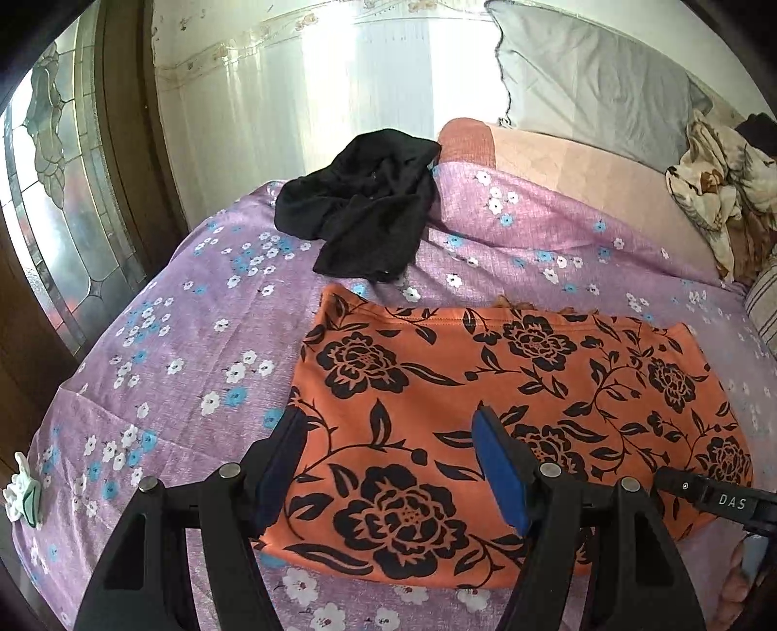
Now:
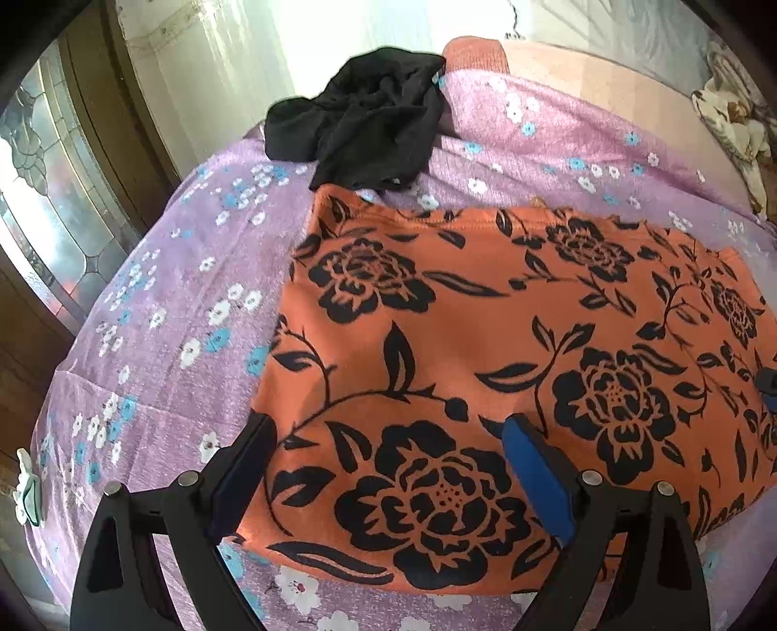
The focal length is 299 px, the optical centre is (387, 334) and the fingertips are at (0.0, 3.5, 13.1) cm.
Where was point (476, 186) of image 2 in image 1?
[453, 281]
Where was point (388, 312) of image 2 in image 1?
[374, 392]
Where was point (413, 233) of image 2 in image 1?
[396, 329]
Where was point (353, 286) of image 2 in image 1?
[350, 371]
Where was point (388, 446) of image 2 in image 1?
[369, 481]
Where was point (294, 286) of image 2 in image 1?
[305, 366]
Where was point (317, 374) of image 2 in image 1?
[323, 433]
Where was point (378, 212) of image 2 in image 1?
[371, 309]
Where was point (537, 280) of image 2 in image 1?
[488, 372]
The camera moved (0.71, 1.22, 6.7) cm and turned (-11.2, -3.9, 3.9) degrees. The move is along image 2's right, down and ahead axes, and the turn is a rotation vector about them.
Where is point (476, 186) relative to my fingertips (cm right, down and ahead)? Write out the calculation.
In image 1: (453, 281)
Lens distortion: too large to triangulate
Depth by eye ≈ 28.0 cm
Right of the camera ≈ 9.4 cm
Down from the camera ≈ -15.7 cm
From the fingertips = (right, down, depth) − fingertips = (9.4, -15.7, 28.0) − (0.0, 3.5, 13.1) = (9.4, -19.2, 14.9) cm
If I closed now, would that point be between the fingertips? no
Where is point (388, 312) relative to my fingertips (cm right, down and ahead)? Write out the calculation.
In image 1: (374, 392)
Lens distortion: too large to triangulate
Depth by eye ≈ 15.2 cm
Right of the camera = (x − centre x) × depth ÷ focal length = (388 − 387) × 15.2 ÷ 299 = 0.1 cm
Down from the camera = (y − centre y) × depth ÷ focal length = (312 − 334) × 15.2 ÷ 299 = -1.1 cm
From the fingertips = (right, down, depth) − fingertips = (0.1, -1.1, 15.2) − (0.0, 3.5, 13.1) = (0.1, -4.6, 2.1) cm
If I closed now, would that point be between the fingertips? no
